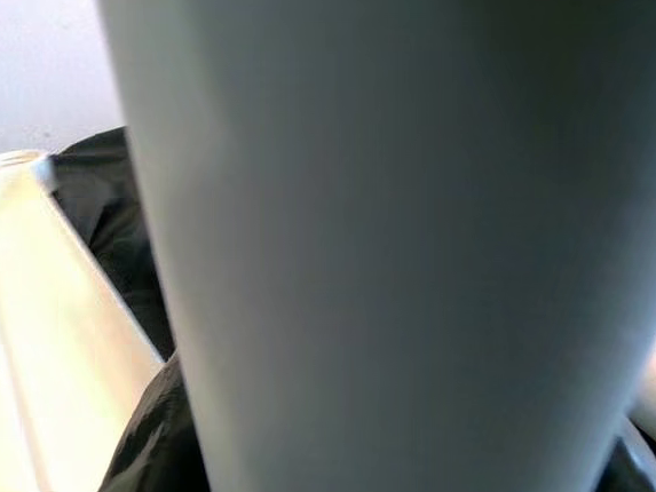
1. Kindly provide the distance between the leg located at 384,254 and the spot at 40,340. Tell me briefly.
Best guess: 23.2 centimetres.
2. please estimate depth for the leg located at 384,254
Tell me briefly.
The leg located at 384,254 sits about 5.3 centimetres away.
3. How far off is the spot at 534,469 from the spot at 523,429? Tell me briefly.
0.7 centimetres or so.
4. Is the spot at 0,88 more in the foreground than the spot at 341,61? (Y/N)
N
